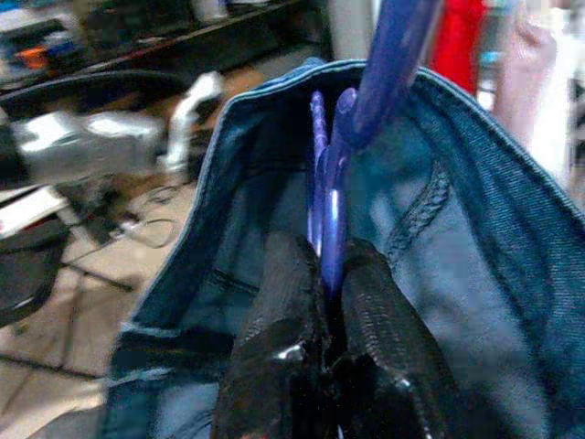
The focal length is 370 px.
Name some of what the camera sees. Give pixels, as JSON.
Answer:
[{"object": "blue hanger", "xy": [331, 230]}]

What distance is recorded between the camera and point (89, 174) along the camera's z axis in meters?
0.336

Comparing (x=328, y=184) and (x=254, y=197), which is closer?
(x=328, y=184)

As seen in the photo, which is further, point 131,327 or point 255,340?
point 131,327

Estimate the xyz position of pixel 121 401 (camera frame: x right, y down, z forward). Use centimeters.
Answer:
(-9.5, 10.4, 20.5)

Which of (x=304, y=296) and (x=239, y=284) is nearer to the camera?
(x=304, y=296)

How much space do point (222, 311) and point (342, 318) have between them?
145 millimetres

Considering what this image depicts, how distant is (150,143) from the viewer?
343 mm

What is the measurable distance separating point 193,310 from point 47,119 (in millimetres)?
236

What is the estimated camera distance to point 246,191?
177 mm

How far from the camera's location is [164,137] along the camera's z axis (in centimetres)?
34.9

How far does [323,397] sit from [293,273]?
0.022 meters

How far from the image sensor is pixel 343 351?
6.2cm

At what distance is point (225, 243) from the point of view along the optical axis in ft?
0.612

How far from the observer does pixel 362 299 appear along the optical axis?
6.6cm

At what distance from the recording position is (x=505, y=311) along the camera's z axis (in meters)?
0.136

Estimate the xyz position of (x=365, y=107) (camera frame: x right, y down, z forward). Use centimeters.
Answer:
(1.2, -1.8, 6.1)

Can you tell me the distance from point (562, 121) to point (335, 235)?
1.583ft
